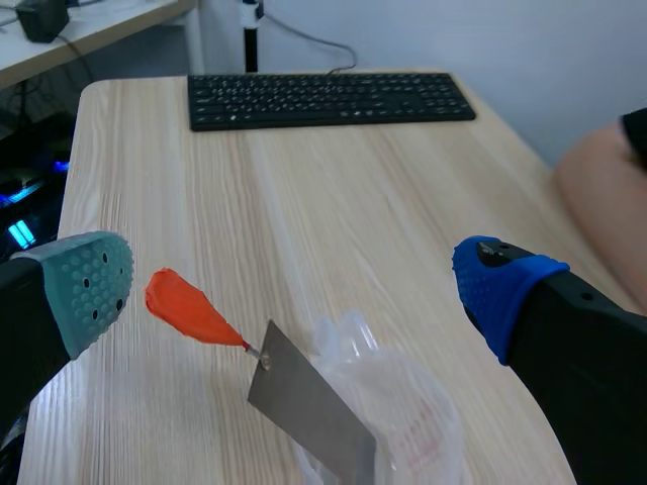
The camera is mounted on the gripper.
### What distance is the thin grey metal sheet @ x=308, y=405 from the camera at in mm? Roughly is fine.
212 millimetres

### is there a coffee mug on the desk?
no, there isn't one

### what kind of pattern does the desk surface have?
it has a light wood grain pattern with streaky lines.

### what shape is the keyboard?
it's a long, thin rectangle.

